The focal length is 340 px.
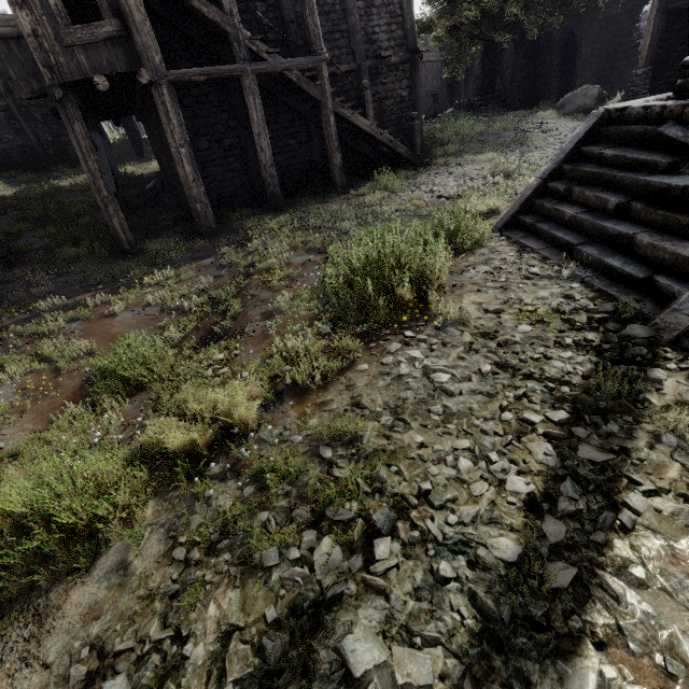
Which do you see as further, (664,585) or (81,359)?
(81,359)

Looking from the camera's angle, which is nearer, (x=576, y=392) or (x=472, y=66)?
(x=576, y=392)

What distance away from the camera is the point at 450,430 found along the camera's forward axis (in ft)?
9.00

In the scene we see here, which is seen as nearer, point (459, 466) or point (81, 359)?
point (459, 466)

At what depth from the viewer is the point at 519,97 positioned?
1055 inches

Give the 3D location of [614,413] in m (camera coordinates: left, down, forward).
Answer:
(-2.04, 0.53, 2.61)

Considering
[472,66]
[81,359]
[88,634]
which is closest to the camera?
[88,634]

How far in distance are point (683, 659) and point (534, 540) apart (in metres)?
0.65

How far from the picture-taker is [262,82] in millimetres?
11539

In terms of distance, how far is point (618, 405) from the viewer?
266 cm

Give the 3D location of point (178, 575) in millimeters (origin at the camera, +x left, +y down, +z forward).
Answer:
(1048, 1455, 2170)

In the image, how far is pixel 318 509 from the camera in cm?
231

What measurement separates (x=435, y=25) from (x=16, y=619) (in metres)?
29.9

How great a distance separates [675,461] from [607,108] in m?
5.69

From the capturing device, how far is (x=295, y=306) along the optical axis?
5.14 metres

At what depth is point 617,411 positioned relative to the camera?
2615 millimetres

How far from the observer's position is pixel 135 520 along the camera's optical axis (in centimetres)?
259

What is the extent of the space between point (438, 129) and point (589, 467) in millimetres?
19841

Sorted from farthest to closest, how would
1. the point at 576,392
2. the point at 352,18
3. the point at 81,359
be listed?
the point at 352,18 → the point at 81,359 → the point at 576,392

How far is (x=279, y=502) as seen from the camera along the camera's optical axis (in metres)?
2.47

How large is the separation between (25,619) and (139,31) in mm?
11492

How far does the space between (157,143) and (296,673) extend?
1611 cm

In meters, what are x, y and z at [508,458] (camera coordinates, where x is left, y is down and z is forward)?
(-1.17, 0.81, 2.45)
